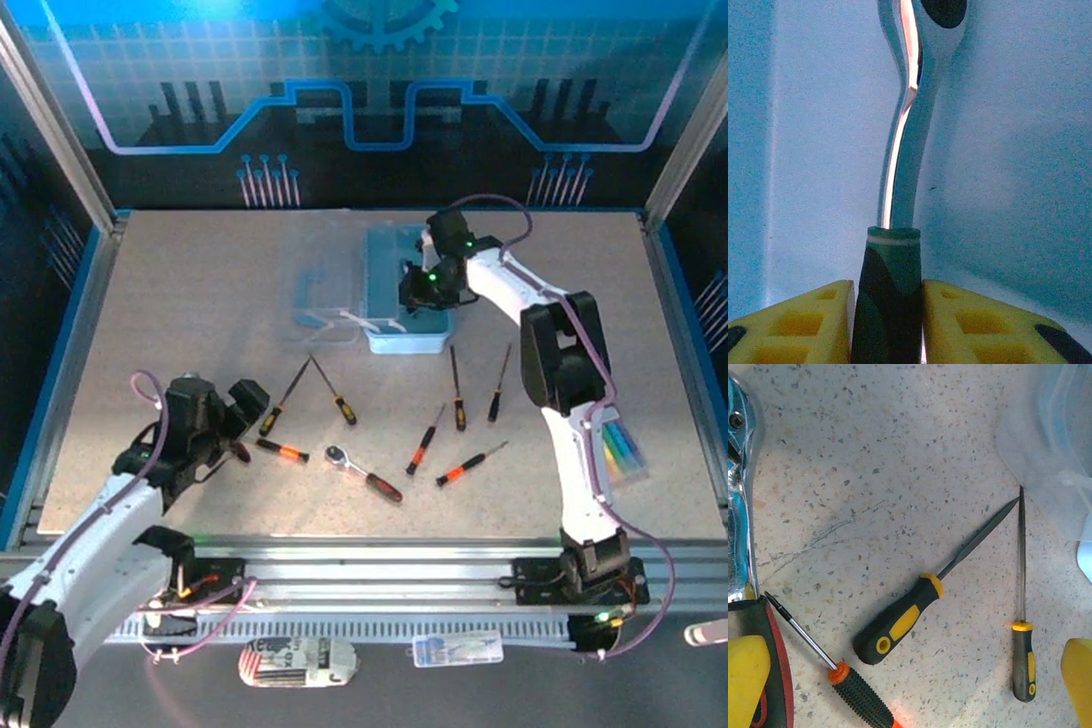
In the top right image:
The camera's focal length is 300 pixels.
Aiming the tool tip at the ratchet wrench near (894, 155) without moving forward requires 0.2 cm to the right and 4.3 cm up.
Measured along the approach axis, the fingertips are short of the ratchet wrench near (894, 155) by 0.9 cm.
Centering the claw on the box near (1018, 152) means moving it 4.1 cm to the right and 4.1 cm up.
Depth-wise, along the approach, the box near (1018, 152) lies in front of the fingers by 2.0 cm.
